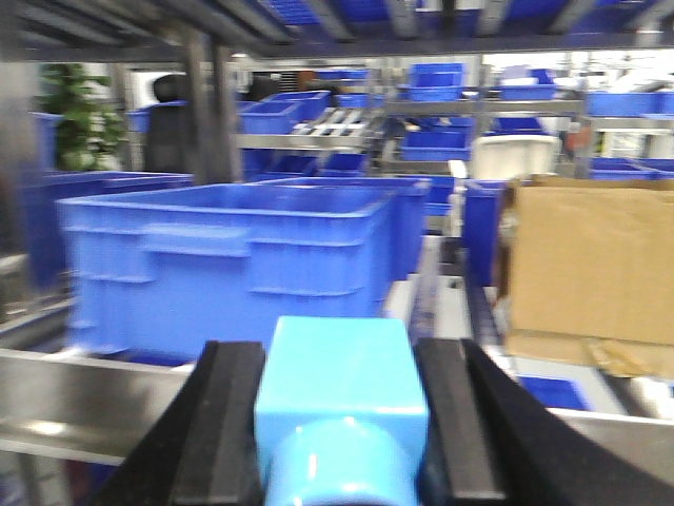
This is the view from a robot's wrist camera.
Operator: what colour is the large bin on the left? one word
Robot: Blue
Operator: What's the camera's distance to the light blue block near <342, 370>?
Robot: ~10.3 cm
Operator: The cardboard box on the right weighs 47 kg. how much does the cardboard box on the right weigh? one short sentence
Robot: The cardboard box weighs 47 kg.
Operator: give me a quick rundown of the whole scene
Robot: The camera looks over a light blue object between two dark gripper fingers, toward a metal work surface. A big plastic bin sits on the left and a cardboard box on the right. Behind them are racks holding more bins, with a plant at the far left.
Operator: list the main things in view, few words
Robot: gripper fingers, light blue object, plastic bins, cardboard box, metal racks, plant
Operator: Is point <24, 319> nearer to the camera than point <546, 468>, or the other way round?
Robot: point <546, 468>
